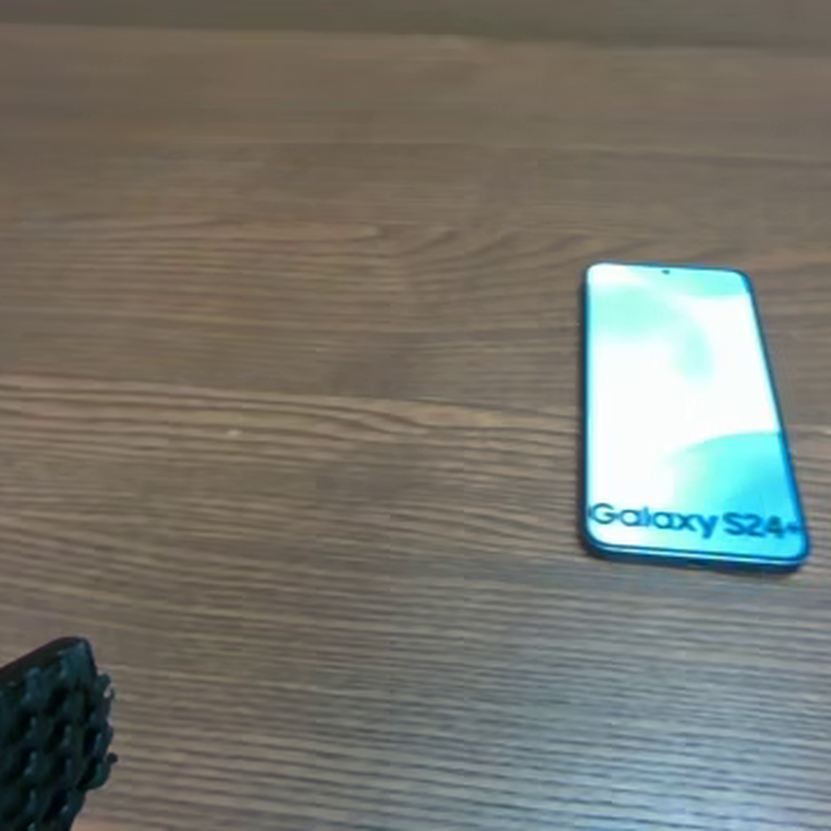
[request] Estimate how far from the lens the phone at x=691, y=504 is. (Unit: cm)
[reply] 25.8 cm
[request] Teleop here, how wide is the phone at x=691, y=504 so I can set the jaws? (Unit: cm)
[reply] 7.3 cm
